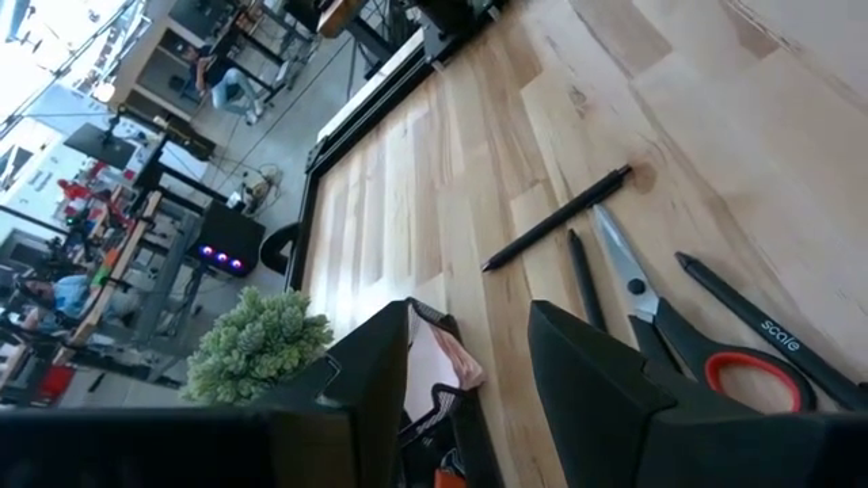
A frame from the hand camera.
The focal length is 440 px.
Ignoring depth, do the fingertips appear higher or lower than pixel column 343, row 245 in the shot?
lower
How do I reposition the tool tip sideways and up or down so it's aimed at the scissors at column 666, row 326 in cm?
right: 12.5 / down: 7.6
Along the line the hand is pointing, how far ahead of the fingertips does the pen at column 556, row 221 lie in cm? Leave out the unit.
24.8
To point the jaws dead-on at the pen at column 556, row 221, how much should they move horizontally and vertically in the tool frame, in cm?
right: 8.6 / down: 4.7
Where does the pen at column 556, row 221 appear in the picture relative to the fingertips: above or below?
above
